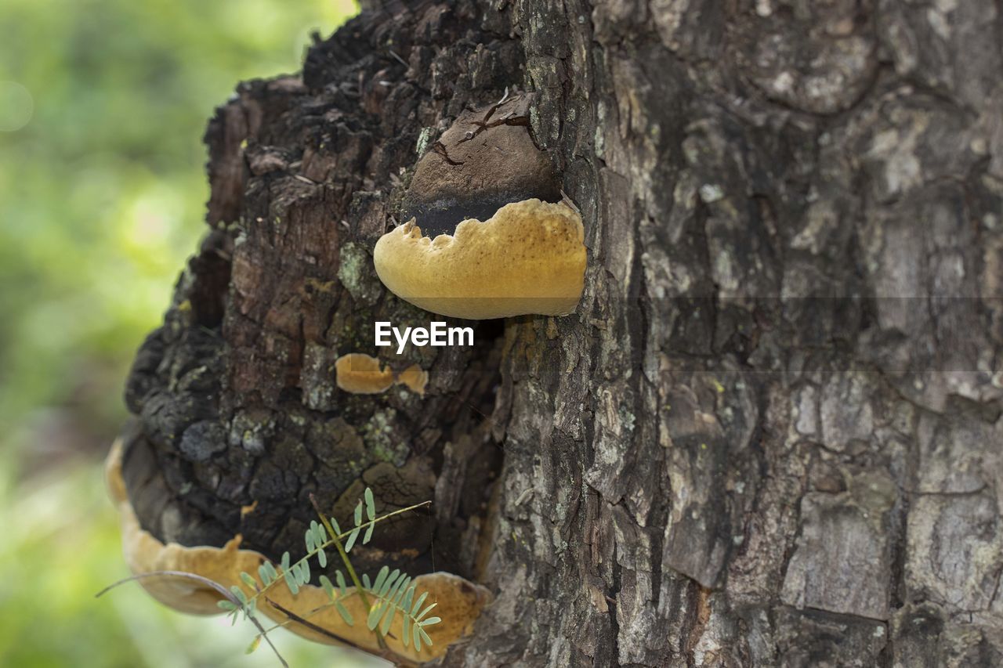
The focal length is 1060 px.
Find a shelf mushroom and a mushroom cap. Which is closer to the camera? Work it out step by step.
Shelf mushroom: at (494, 245), depth ≈ 32.5 cm
Mushroom cap: at (303, 602), depth ≈ 39.3 cm
Compare the depths: 32.5 < 39.3
Answer: shelf mushroom
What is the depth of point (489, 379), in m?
0.40
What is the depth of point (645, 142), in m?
0.30
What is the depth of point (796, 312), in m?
0.30
